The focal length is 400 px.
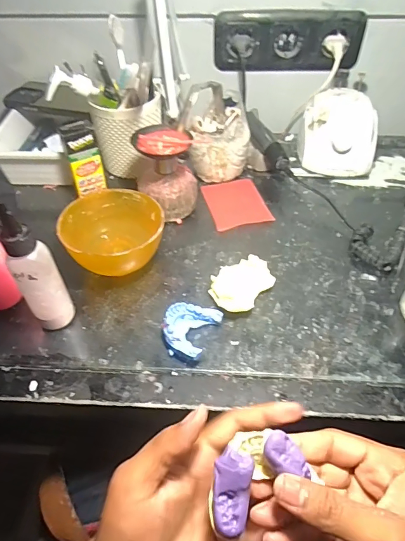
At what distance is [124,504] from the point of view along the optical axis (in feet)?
0.783

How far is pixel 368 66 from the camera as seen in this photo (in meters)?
0.778

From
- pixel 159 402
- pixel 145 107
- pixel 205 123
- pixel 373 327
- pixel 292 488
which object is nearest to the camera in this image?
pixel 292 488

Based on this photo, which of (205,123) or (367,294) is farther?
(205,123)

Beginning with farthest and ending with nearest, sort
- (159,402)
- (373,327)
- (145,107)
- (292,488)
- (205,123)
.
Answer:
(205,123), (145,107), (373,327), (159,402), (292,488)

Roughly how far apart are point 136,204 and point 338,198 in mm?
279

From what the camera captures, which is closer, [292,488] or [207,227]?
[292,488]

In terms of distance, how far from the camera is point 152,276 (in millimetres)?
454

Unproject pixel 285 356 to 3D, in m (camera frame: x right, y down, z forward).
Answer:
(0.080, 0.083, 0.385)

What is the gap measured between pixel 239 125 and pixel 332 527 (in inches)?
17.95

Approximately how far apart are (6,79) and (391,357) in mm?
684

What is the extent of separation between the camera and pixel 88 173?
514 mm

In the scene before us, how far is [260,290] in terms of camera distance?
16.83 inches

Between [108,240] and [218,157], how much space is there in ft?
0.621

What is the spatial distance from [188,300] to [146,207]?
0.117 meters

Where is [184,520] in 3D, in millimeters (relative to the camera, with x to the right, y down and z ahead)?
(-12, 170, 270)

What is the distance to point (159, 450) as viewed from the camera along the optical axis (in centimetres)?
25.0

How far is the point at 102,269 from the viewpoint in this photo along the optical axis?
0.423 meters

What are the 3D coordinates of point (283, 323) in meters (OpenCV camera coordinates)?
(0.084, 0.055, 0.410)

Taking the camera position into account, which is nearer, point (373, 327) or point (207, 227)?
point (373, 327)

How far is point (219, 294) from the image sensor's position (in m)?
0.415

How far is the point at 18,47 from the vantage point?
0.628 metres

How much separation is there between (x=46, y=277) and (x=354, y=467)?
28.8 cm
